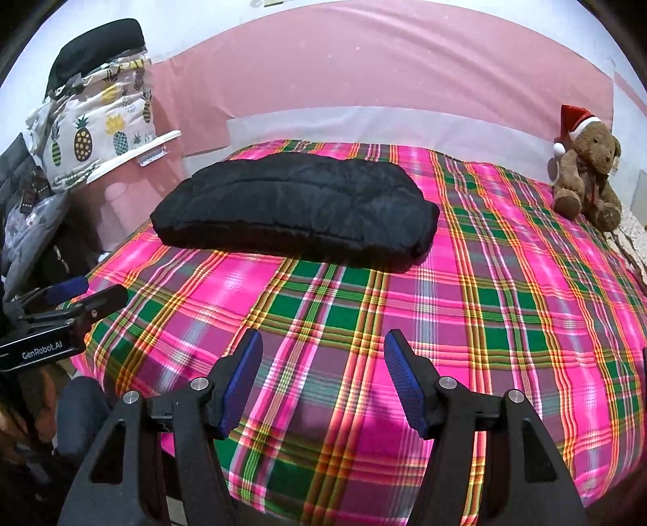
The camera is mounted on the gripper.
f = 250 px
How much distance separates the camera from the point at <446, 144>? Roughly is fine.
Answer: 74 cm
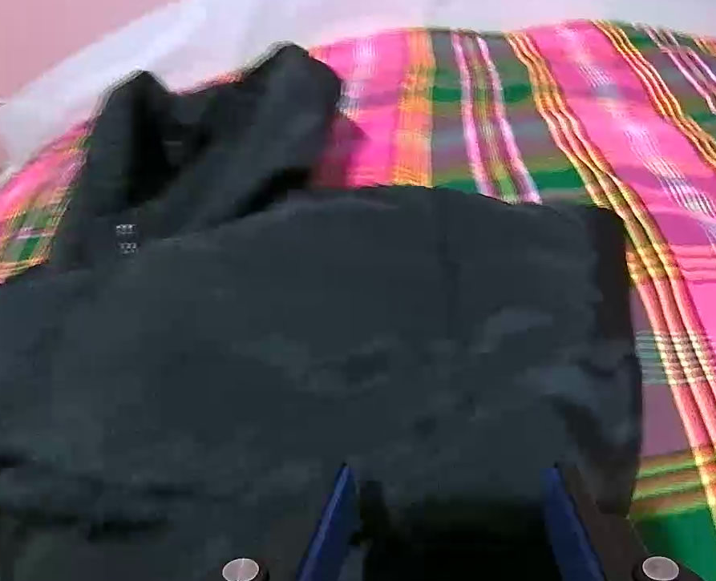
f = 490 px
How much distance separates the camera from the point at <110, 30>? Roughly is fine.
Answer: 68 cm
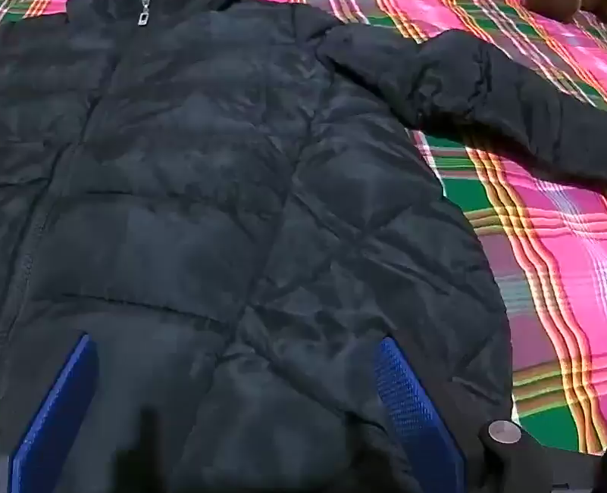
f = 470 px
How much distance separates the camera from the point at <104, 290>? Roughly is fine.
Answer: 21 cm
